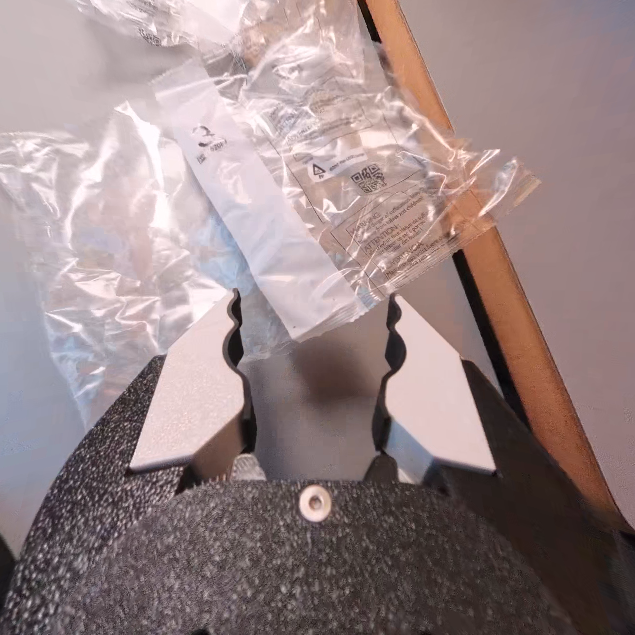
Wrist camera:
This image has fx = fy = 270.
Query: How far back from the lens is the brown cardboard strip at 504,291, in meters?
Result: 0.171 meters
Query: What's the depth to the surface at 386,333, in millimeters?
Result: 179 millimeters
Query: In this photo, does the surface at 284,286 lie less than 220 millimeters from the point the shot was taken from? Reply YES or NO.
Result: YES
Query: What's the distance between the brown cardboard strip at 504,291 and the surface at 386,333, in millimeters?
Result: 79 millimeters
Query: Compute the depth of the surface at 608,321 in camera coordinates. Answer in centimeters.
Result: 16.4 centimeters
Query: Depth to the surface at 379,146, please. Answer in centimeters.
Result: 18.4 centimeters
